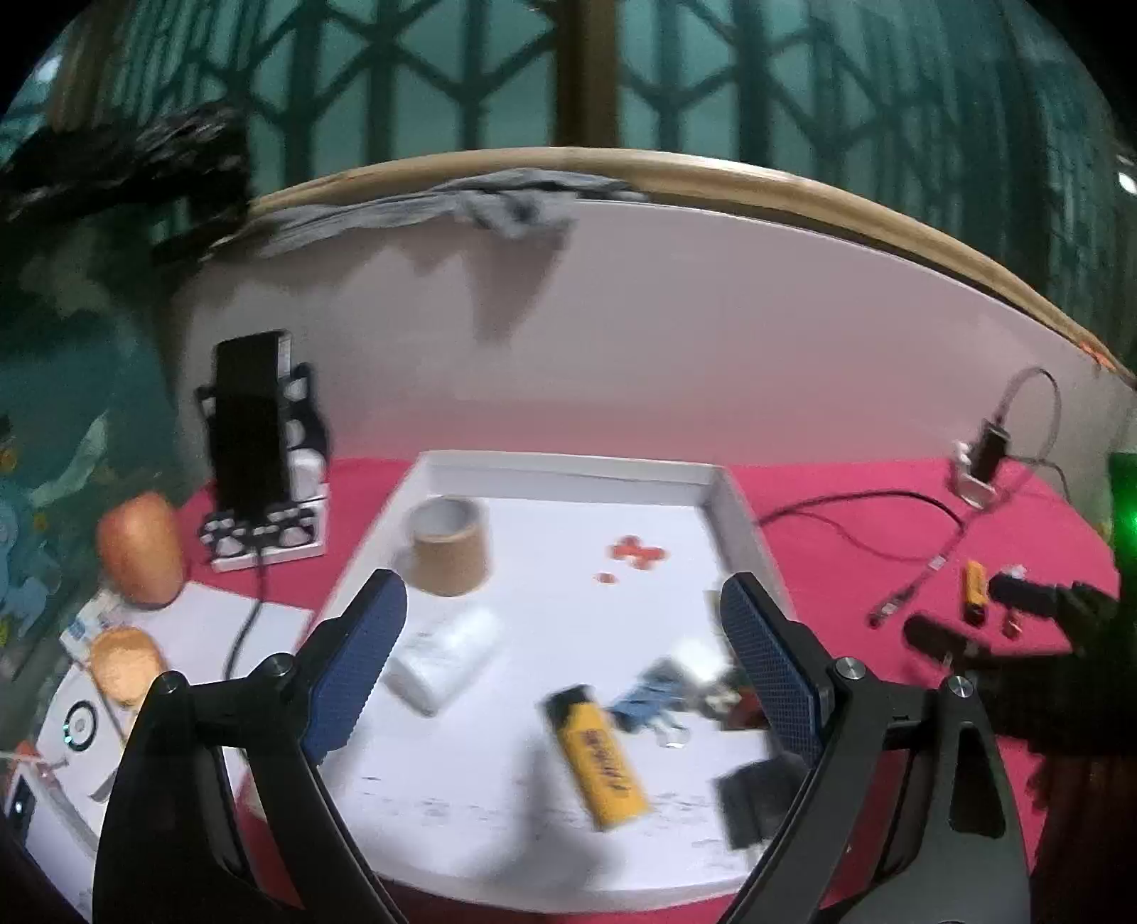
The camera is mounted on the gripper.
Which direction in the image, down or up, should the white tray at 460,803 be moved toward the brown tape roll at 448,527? up
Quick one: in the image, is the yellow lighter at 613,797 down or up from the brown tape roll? down
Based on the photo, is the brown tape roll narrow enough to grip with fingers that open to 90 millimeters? yes
